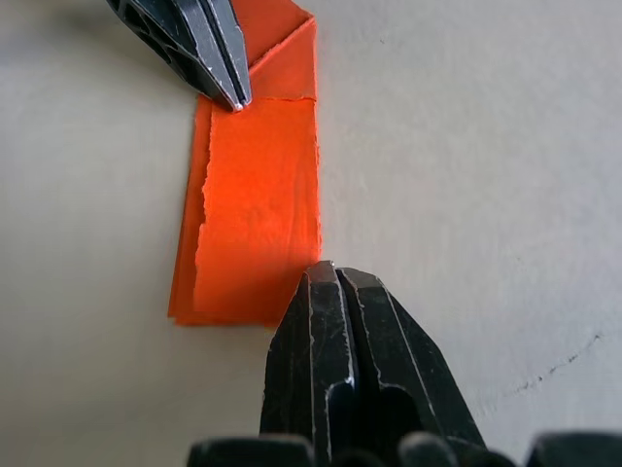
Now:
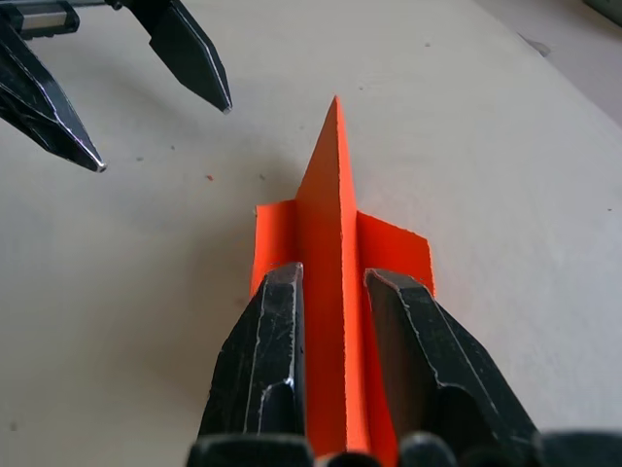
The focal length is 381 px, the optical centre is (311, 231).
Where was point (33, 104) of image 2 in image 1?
moved
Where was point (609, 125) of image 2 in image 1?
out of view
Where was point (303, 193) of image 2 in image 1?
moved
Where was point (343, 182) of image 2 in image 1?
moved
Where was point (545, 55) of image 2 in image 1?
out of view
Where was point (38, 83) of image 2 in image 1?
moved
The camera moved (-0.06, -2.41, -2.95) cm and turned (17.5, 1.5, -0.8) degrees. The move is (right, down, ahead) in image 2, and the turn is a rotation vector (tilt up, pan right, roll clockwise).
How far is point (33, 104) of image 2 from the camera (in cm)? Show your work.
In image 1: it moved, so can't triangulate
Depth ≈ 12.0 cm
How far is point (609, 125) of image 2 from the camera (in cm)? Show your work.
In image 1: out of view, so can't triangulate
Depth ≈ 23.5 cm
